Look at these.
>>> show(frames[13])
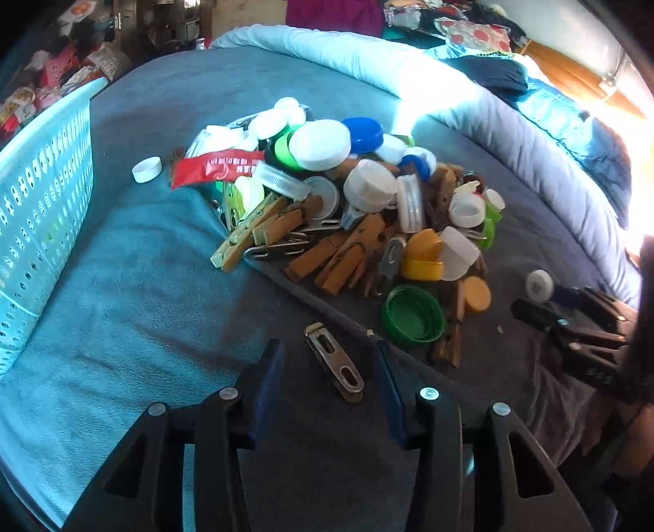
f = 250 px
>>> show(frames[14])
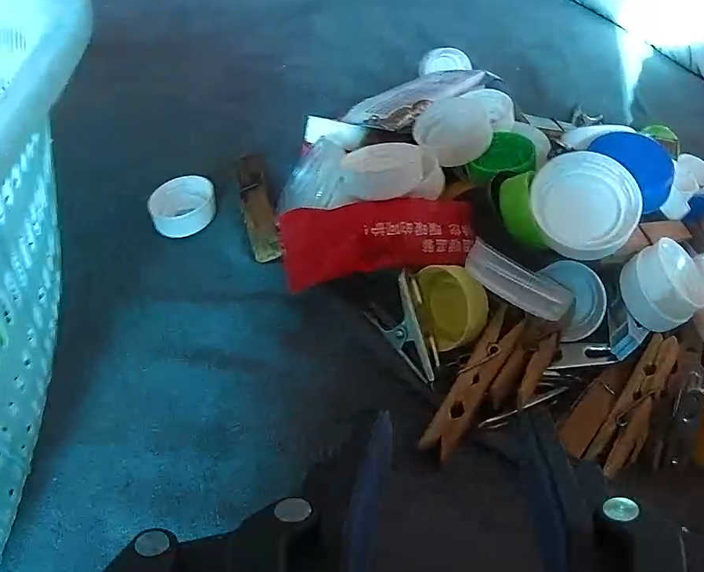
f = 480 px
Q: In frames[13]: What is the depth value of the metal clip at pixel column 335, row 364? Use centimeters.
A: Roughly 11.7 cm.
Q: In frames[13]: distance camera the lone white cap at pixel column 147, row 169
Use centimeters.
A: The lone white cap at pixel column 147, row 169 sits about 16.8 cm away.
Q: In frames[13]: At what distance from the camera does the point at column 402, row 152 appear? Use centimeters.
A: That's 18.6 cm.
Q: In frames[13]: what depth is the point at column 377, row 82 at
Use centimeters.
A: Close to 40.1 cm.
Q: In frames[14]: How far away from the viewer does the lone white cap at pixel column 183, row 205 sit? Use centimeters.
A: Around 20.0 cm.
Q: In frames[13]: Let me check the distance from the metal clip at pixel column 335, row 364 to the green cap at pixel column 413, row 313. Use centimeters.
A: About 6.2 cm.
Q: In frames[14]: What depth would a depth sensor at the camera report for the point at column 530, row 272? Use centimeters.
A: 15.5 cm, roughly.
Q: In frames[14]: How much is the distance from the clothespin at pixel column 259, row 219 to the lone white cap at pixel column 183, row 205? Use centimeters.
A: Around 3.8 cm.
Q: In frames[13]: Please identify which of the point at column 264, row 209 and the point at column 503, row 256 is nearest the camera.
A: The point at column 264, row 209 is closer.
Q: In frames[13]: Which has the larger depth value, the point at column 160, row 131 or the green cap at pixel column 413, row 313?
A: The point at column 160, row 131 is further.
